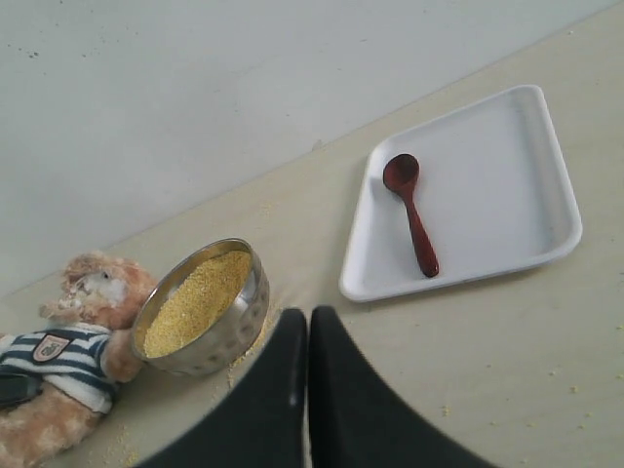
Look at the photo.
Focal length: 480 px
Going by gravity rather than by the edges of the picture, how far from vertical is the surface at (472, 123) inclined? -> 88°
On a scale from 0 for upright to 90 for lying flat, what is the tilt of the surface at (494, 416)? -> 90°
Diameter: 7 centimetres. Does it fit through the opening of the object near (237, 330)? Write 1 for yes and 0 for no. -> 1
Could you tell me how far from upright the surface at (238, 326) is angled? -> 18°
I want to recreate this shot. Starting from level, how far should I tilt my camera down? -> 30°
